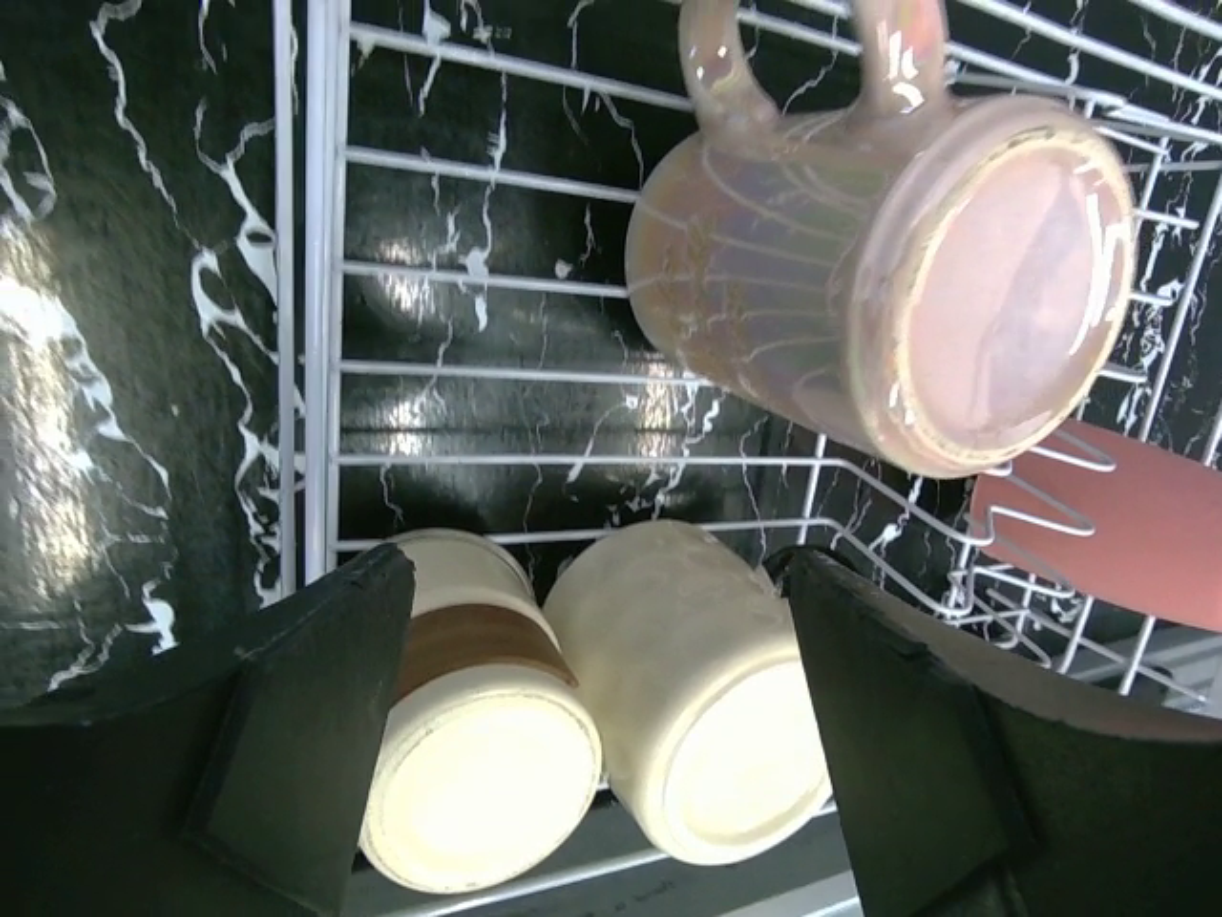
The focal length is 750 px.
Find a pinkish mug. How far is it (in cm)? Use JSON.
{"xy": [898, 268], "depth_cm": 14.7}
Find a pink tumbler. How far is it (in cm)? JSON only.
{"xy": [1152, 562], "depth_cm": 29.1}
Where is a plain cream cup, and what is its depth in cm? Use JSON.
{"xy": [676, 635], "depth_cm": 21.9}
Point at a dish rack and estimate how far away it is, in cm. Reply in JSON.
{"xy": [1033, 616], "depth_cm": 41.4}
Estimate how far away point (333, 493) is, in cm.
24.3
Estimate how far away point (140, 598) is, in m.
0.234
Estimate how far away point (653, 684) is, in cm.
21.1
